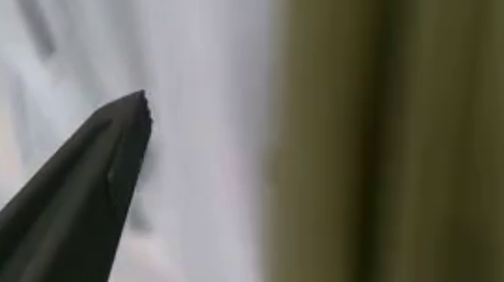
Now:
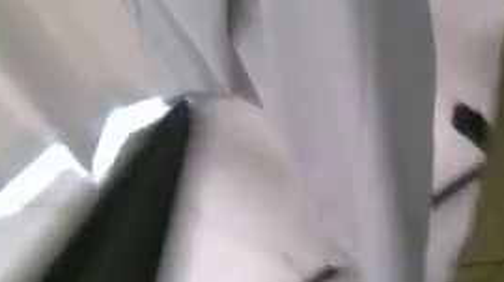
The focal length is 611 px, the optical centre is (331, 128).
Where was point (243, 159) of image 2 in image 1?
out of view
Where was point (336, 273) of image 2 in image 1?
out of view
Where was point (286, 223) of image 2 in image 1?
out of view
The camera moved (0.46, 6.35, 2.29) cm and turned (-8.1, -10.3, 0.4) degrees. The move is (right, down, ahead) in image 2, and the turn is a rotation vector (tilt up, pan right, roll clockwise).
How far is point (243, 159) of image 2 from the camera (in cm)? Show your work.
In image 1: out of view, so can't triangulate
Depth ≈ 114.3 cm
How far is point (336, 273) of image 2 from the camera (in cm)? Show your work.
In image 1: out of view, so can't triangulate
Depth ≈ 94.7 cm
